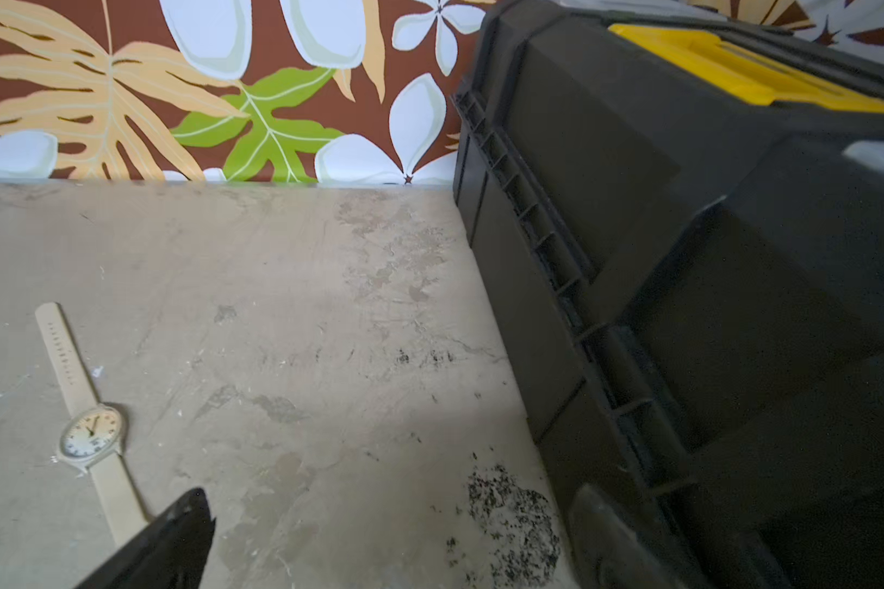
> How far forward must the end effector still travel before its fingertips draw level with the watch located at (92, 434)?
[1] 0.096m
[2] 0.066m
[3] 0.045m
1
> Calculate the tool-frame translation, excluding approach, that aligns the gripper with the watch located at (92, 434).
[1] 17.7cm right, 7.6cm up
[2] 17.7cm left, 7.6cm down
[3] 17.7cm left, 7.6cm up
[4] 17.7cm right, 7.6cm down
2
